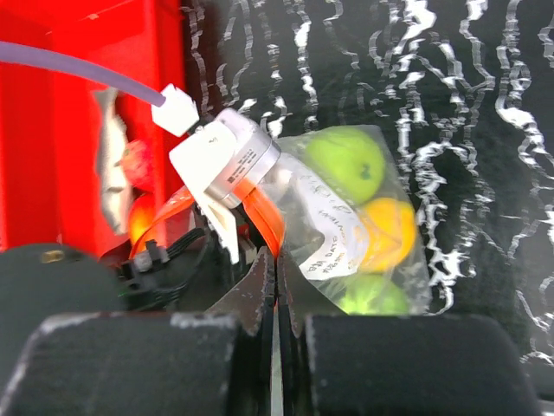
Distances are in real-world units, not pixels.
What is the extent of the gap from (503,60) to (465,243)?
0.18 m

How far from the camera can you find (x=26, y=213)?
49.2cm

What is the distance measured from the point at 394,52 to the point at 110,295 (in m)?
0.35

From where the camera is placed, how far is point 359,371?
0.03 meters

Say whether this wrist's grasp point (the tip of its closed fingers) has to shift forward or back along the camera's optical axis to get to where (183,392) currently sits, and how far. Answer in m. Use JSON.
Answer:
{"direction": "back", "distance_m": 0.115}

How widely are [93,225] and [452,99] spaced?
1.655ft

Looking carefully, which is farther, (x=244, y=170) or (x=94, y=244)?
(x=94, y=244)

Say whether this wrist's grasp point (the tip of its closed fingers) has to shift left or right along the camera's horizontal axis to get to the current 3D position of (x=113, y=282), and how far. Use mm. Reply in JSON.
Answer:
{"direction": "left", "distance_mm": 62}

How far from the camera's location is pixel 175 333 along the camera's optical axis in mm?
35

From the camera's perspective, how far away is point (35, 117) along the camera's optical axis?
51.0 cm

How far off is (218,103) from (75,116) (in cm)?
25.6

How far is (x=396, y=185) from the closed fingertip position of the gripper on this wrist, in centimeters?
23.0

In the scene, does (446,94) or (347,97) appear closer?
(446,94)

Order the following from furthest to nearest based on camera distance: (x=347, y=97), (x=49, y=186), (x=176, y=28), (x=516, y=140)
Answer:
(x=49, y=186)
(x=176, y=28)
(x=347, y=97)
(x=516, y=140)

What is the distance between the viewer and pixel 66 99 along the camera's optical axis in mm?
528

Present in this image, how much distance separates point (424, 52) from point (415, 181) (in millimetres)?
133

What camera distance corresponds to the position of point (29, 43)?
1.666 ft

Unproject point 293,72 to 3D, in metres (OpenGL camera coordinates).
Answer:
(0.015, 0.163, -0.396)

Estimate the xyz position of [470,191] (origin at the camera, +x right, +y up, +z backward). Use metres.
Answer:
(0.187, 0.019, -0.331)

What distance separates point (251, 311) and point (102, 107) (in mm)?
487

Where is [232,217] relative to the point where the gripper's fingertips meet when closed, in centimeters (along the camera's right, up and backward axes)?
(-2.2, 1.7, -2.2)

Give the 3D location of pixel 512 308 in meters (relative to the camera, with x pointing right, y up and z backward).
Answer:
(0.221, -0.092, -0.319)

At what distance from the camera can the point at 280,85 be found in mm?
402

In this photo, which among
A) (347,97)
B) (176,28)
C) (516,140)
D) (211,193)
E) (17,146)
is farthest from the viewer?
(17,146)

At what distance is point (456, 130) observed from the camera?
1.098ft

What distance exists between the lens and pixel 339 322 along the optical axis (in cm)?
3.8

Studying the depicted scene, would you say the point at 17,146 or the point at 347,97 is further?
the point at 17,146
